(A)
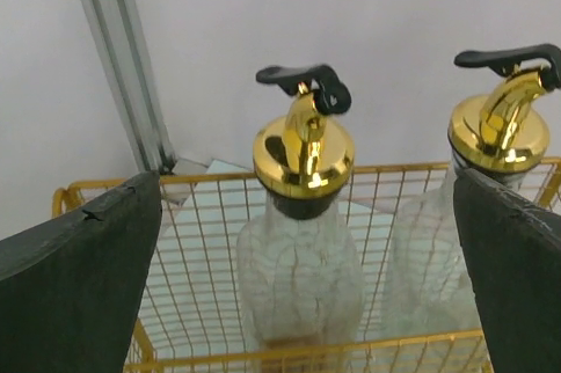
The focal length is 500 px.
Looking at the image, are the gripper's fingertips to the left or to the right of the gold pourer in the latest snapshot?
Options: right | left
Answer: left
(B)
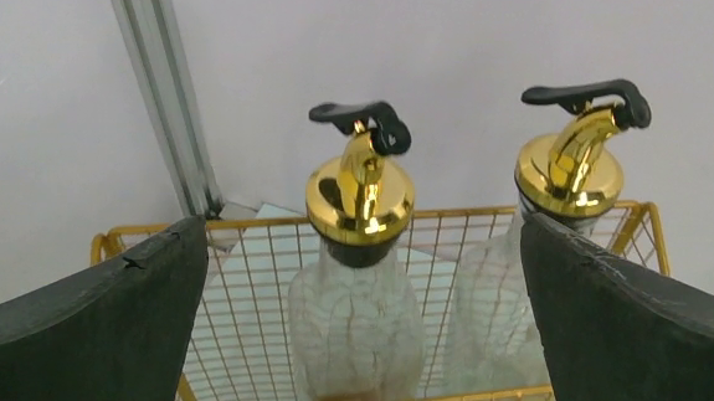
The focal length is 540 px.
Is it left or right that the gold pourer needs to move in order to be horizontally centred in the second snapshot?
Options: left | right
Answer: left
